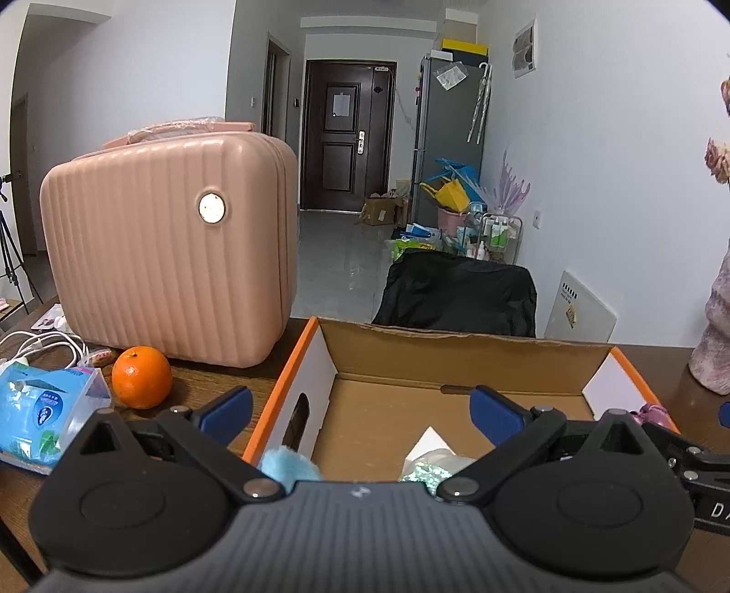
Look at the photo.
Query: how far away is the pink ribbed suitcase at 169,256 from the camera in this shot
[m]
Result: 0.276 m
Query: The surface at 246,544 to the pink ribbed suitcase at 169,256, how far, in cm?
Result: 29.4 cm
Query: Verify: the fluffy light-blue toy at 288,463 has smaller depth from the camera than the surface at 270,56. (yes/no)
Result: yes
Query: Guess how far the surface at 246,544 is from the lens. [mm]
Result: 42 mm
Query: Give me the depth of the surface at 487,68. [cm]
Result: 216.2 cm
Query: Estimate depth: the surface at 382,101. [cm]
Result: 387.5 cm
